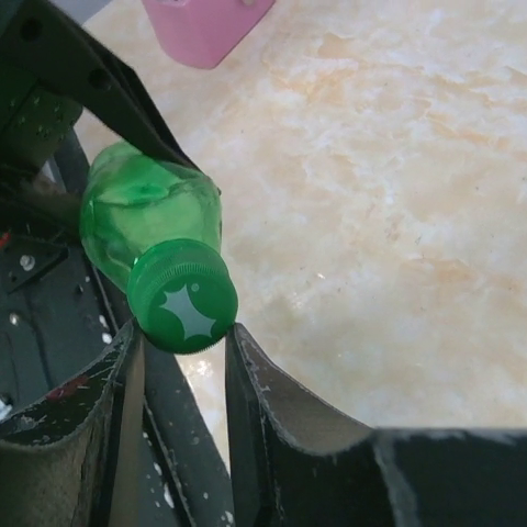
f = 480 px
**Which fits the blank to make this false, farther from or closer to: 'the green bottle at x=153, y=208 is ___ the camera than the pink block at x=201, y=26'?**
Farther from.

**Ignoring the half of the frame that the green bottle at x=153, y=208 is missing from, which half remains to look at, right or left?**
Left.

